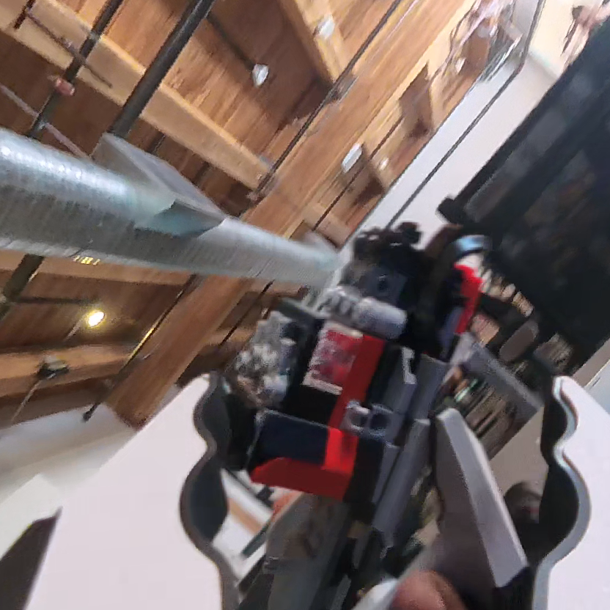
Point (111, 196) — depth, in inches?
124.4 in
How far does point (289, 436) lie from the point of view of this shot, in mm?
144 mm
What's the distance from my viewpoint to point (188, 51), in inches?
183.2 in
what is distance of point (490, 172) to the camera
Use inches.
39.5 in
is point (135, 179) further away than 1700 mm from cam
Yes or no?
yes
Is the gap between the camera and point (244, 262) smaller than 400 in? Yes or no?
yes
